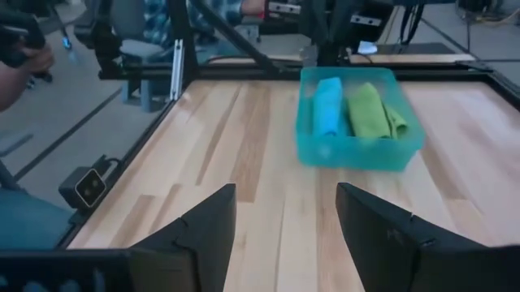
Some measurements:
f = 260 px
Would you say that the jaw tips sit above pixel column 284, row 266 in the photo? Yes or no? Yes
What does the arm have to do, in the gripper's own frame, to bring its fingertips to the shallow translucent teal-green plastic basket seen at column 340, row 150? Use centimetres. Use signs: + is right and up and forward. [+10.8, -8.9, +27.5]
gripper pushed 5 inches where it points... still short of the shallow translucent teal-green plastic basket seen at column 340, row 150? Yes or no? Yes
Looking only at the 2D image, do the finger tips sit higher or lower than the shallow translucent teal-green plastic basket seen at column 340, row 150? Lower
